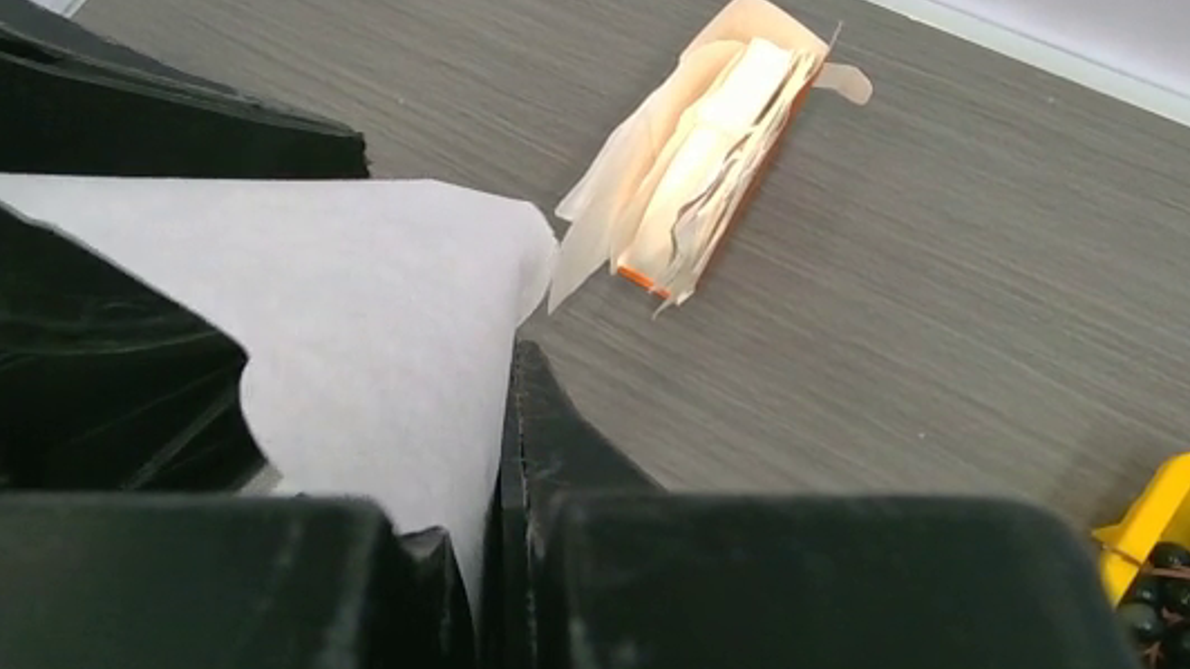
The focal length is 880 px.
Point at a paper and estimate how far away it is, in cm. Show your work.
Position in the image: (672, 175)
Edges: (607, 261), (811, 35)
Span in the image = √((811 - 607)² + (261 - 35)²) = 304 px
True span ≈ 17.2 cm
Depth = focal length × true span / span in the image = 880 × 17.2 / 304 = 49.8 cm
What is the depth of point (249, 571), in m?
0.033
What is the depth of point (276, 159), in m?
0.159
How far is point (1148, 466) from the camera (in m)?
0.473
